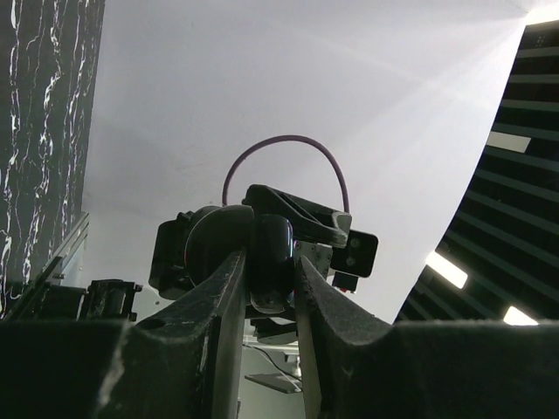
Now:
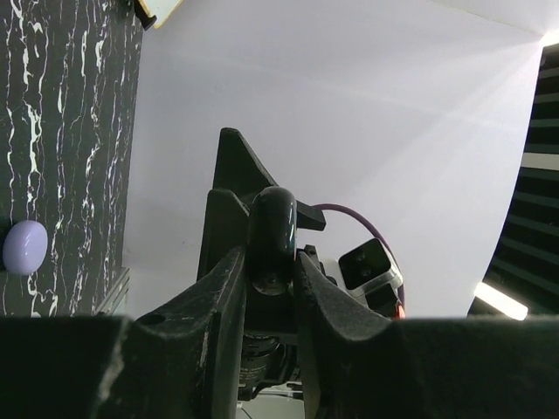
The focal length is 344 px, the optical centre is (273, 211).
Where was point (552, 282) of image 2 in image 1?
[492, 254]
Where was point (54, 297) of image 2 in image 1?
[8, 238]
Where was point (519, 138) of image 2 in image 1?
[488, 116]
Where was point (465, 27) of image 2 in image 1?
out of view
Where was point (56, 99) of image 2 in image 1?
[9, 10]
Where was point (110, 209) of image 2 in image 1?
[70, 148]
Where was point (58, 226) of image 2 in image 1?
[11, 161]
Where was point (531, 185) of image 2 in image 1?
[491, 163]
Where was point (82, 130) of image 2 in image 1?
[40, 54]
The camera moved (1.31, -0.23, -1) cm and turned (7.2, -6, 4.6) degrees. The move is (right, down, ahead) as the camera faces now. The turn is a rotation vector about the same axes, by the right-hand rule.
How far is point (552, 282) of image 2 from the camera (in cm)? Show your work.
Match in image 1: (492, 254)
Lens distortion: small
With the camera's turn undone = (492, 254) rotated by (-7.2, 6, -4.6) degrees = (557, 283)
Parallax in x = 557 − 552 = 5 px, too small to triangulate
Estimated depth ≈ 194.6 cm
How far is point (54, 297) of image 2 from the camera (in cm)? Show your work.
Match in image 1: (8, 238)
Lens distortion: small
With the camera's turn undone = (8, 238) rotated by (-7.2, 6, -4.6) degrees = (61, 298)
Parallax in x = 61 − 54 = 7 px, too small to triangulate
Estimated depth ≈ 41.4 cm
